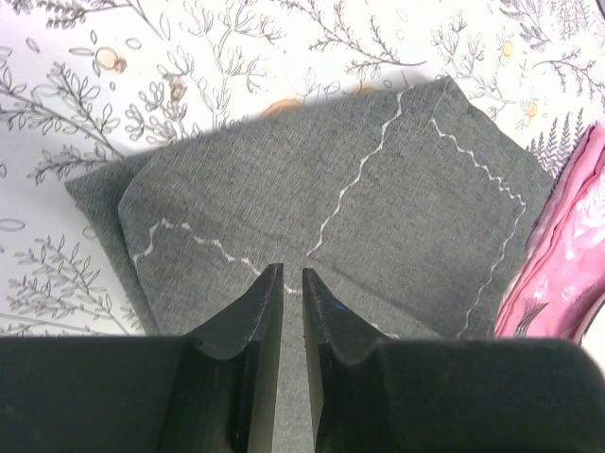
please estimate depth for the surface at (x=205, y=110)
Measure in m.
0.19 m or so.

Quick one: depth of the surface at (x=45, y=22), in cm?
I'd say 15 cm.

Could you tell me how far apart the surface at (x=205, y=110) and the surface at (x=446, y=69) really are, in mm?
Roughly 169 mm.

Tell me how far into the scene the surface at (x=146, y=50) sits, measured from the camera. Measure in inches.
Estimated at 7 in.

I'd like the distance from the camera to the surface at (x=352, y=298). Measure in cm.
It's roughly 25 cm from the lens.

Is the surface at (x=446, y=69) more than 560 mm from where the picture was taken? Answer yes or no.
No.

